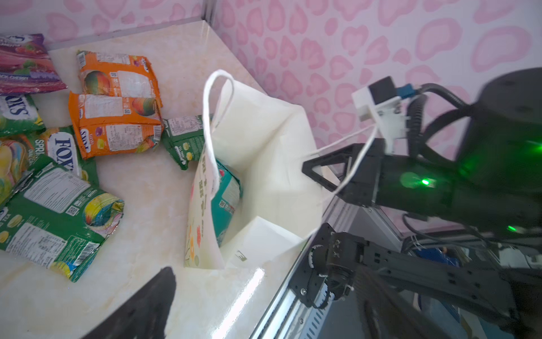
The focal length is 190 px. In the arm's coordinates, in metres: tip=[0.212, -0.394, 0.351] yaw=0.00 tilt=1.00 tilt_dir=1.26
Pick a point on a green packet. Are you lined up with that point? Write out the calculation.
Green packet: pixel (183, 140)
Where the gripper would land, going straight down: (189, 271)
Gap right in the picture ≈ -0.057 m
Gap up in the picture ≈ 0.244 m
Picture right, in the arm's axes = (cos(yaw), sin(yaw)) = (cos(0.00), sin(0.00)) = (1.000, 0.000)
Picture up, in the arm's axes = (-sin(yaw), cos(yaw)) = (0.000, 1.000)
Move = gap right · picture right + gap up · picture up = -0.057 · (1.000, 0.000) + 0.244 · (0.000, 1.000) = (-0.057, 0.244) m
Goal = tip + move = (0.212, -0.394) + (-0.057, 0.244) = (0.155, -0.150) m
Distance to move = √((-0.057)² + 0.244²) = 0.251 m
Lined up (within 0.02 m)? 0.251 ≥ 0.02, so no
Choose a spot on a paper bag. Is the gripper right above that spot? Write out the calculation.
Paper bag: pixel (258, 134)
Where the gripper would land, going straight down: (189, 271)
Gap right in the picture ≈ 0.060 m
Gap up in the picture ≈ 0.197 m
Picture right, in the arm's axes = (cos(yaw), sin(yaw)) = (cos(0.00), sin(0.00)) = (1.000, 0.000)
Picture up, in the arm's axes = (-sin(yaw), cos(yaw)) = (0.000, 1.000)
Move = gap right · picture right + gap up · picture up = 0.060 · (1.000, 0.000) + 0.197 · (0.000, 1.000) = (0.060, 0.197) m
Goal = tip + move = (0.212, -0.394) + (0.060, 0.197) = (0.272, -0.197) m
Distance to move = √(0.060² + 0.197²) = 0.206 m
Lined up (within 0.02 m)? 0.206 ≥ 0.02, so no
